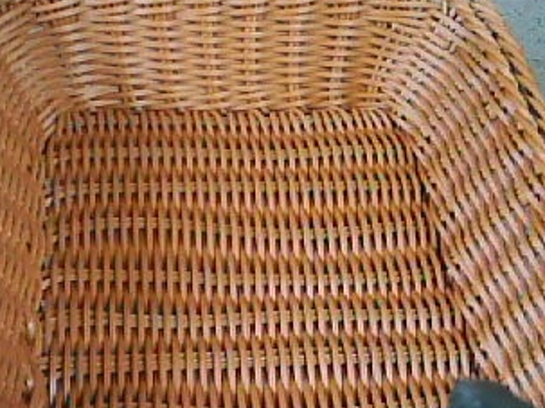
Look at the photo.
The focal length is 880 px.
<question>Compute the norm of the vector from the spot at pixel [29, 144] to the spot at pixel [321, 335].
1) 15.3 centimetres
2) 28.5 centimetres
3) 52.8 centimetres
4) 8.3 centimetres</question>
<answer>1</answer>
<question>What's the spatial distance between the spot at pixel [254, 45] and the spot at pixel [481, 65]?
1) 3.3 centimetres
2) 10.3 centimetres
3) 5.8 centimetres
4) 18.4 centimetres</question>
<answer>2</answer>
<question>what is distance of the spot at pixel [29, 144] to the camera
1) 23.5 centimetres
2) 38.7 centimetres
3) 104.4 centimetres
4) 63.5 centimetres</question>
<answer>2</answer>
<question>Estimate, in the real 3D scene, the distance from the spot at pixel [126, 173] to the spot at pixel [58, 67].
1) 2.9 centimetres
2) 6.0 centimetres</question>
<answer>2</answer>
